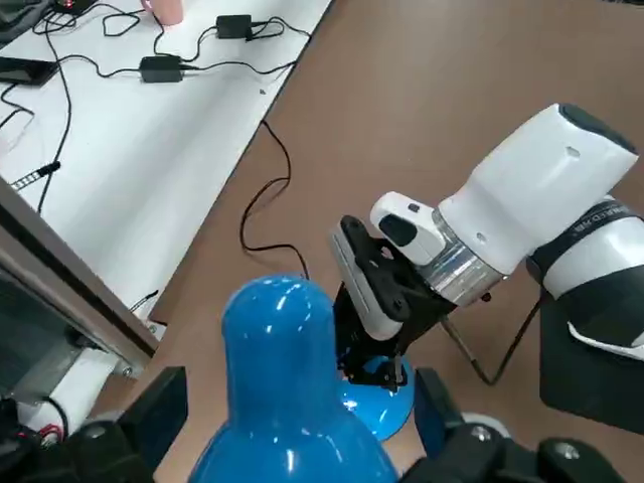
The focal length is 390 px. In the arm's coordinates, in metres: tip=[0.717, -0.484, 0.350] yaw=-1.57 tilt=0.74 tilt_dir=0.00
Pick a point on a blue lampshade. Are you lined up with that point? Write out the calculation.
Blue lampshade: pixel (287, 403)
Going straight down, the gripper lands at: (303, 373)
Gap right in the image: about -0.004 m
Gap up in the image: about -0.015 m
Image right, in the arm's axes = (cos(yaw), sin(yaw)) = (cos(-1.57), sin(-1.57)) = (0.001, -1.000)
Image up, in the arm's axes = (-sin(yaw), cos(yaw)) = (1.000, 0.001)
Move = gap right * image right + gap up * image up = -0.004 * (0.001, -1.000) + (-0.015) * (1.000, 0.001) = (-0.015, 0.004) m
Goal = tip + move = (0.717, -0.484) + (-0.015, 0.004) = (0.702, -0.480) m
Length of the move = sqrt((-0.015)^2 + 0.004^2) = 0.016 m
Lined up (within 0.02 m)? 0.016 < 0.02, so yes
